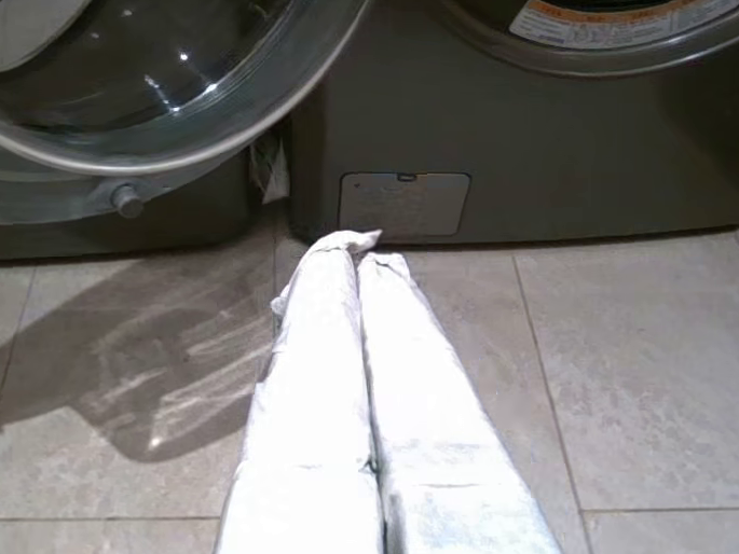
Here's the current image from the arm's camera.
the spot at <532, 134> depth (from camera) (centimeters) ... 86.8
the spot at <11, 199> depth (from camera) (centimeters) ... 51.9
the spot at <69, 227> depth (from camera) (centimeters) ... 89.4
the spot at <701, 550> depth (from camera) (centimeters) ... 77.4
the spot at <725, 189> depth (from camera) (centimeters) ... 100.2
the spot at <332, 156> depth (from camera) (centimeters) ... 86.4
